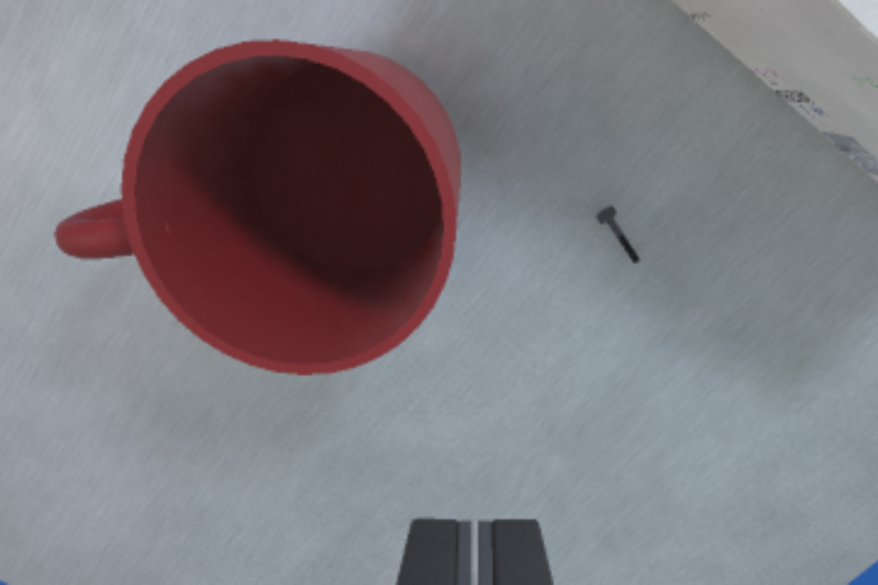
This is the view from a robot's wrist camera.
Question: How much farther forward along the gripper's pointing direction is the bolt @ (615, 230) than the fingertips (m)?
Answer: 0.150 m

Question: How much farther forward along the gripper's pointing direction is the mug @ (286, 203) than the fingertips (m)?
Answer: 0.150 m

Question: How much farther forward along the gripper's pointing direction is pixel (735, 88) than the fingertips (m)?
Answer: 0.156 m

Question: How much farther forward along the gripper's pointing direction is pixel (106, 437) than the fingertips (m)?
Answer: 0.151 m

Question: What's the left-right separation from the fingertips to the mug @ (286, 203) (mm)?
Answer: 68 mm left

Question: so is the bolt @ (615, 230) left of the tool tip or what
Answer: no

